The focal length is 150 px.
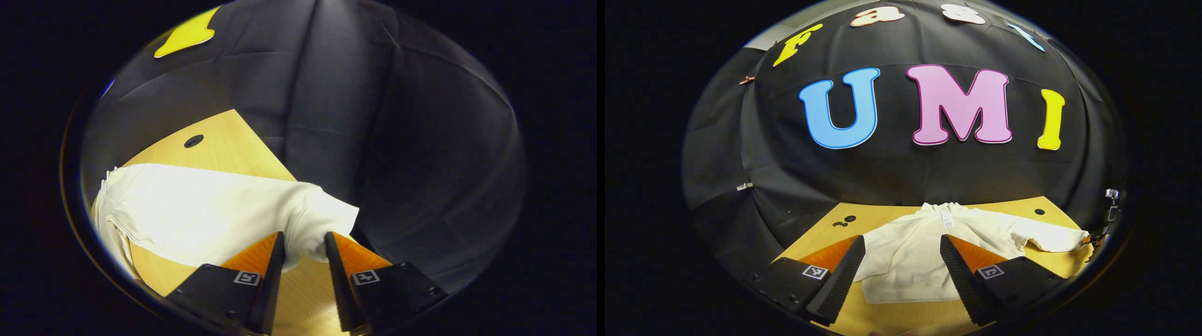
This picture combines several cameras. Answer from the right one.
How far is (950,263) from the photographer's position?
0.104 meters

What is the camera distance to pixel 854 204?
0.708 metres

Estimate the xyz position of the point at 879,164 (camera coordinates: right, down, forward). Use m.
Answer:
(-0.088, -0.028, 0.549)

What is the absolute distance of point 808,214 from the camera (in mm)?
674

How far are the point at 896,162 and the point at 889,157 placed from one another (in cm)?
3.2

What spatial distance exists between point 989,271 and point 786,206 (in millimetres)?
889

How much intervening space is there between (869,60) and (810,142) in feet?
1.409

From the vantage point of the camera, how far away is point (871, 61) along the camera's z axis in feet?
1.200

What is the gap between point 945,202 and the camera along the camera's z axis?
0.617 metres

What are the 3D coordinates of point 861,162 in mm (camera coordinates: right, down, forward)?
(-158, -37, 553)

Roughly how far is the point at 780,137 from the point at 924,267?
82.6 centimetres

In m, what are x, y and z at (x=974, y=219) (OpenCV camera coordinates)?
(0.270, 0.209, 0.496)

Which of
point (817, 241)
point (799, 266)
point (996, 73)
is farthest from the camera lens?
point (817, 241)

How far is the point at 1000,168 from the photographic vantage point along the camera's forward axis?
492mm

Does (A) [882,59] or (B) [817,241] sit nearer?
(A) [882,59]

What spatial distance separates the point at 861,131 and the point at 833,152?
16.9 cm

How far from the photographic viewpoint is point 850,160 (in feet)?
1.808

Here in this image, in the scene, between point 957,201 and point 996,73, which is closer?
point 996,73

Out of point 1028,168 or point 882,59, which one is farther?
point 1028,168

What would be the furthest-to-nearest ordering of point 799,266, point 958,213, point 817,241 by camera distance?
point 958,213 → point 817,241 → point 799,266

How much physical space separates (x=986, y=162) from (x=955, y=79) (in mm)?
349

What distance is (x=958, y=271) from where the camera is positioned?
3.23 inches

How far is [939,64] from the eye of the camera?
34.7cm
